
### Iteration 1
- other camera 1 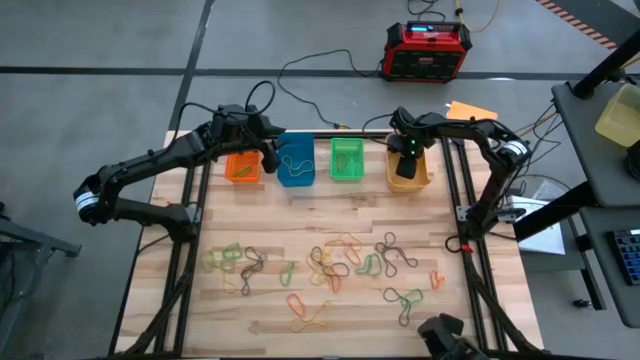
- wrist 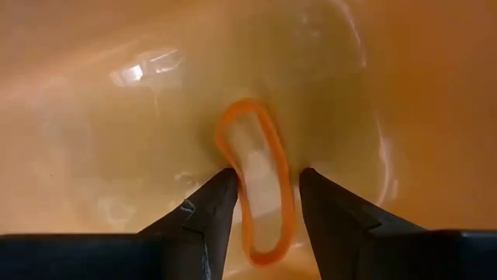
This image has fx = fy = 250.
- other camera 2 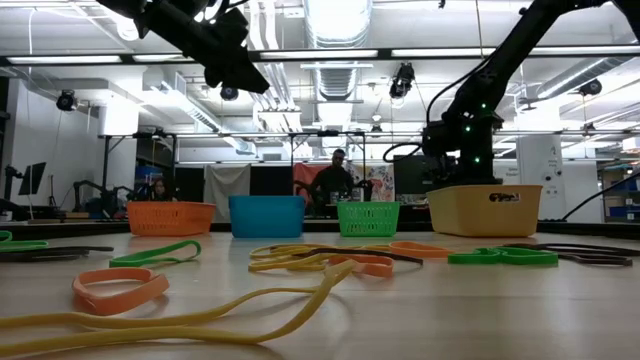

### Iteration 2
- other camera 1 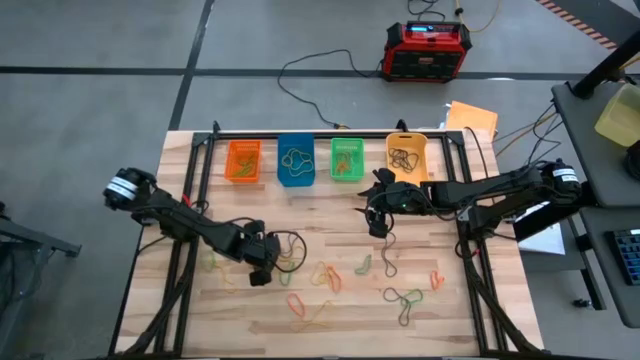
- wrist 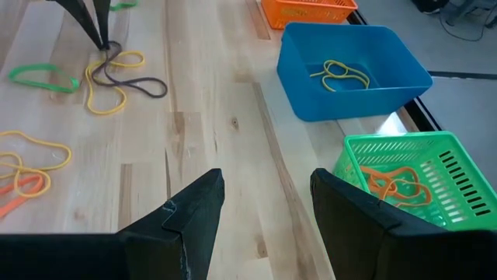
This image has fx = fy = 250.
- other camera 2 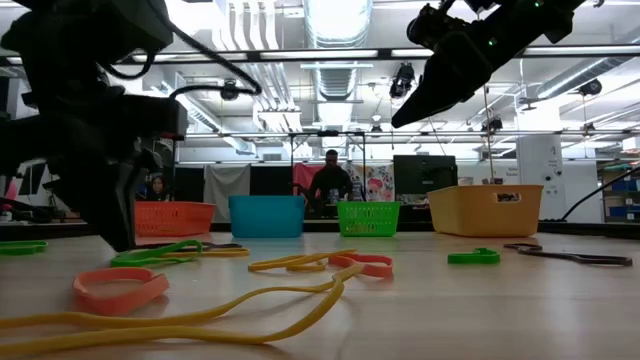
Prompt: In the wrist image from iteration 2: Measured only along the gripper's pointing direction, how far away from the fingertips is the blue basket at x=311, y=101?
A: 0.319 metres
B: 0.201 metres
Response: B: 0.201 metres

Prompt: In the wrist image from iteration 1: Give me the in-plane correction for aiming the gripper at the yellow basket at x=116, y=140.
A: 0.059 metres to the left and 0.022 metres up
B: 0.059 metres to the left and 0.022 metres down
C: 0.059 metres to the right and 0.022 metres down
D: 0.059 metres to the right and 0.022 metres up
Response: A: 0.059 metres to the left and 0.022 metres up

